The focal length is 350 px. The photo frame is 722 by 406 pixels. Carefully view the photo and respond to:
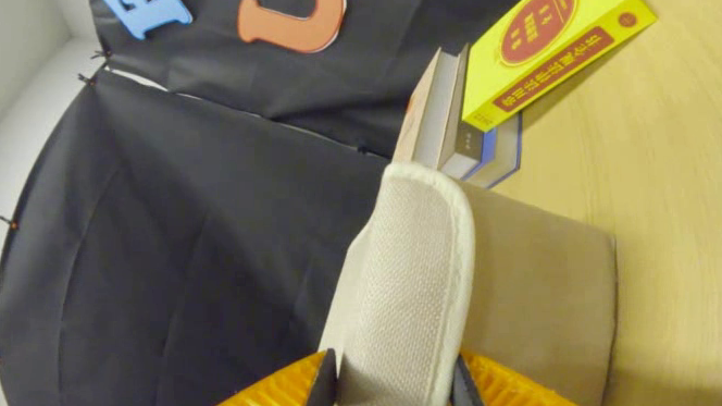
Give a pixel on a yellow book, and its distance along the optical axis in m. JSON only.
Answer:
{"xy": [557, 38], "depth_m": 0.261}

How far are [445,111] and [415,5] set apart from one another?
34.9 centimetres

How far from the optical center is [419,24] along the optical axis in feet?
2.146

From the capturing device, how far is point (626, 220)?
0.615ft

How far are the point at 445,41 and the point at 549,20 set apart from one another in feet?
1.409

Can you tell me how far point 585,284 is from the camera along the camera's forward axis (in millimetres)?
159

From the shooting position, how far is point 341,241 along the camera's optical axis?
3.191ft

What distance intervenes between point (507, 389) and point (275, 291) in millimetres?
914

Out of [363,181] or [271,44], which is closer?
[271,44]

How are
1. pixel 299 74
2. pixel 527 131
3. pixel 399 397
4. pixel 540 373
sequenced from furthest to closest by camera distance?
pixel 299 74, pixel 527 131, pixel 540 373, pixel 399 397

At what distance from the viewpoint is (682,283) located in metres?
0.123

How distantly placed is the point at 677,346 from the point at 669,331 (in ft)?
0.044

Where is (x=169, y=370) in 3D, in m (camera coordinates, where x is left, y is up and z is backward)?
(0.598, -0.572, -0.816)

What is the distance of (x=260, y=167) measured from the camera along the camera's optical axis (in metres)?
1.015

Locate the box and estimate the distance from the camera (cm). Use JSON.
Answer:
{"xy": [546, 288], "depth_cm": 14.7}

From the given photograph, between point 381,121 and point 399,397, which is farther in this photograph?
point 381,121

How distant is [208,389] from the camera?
818 mm

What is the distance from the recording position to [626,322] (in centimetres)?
15.1

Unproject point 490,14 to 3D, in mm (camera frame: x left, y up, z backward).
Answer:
(-250, 438, -574)
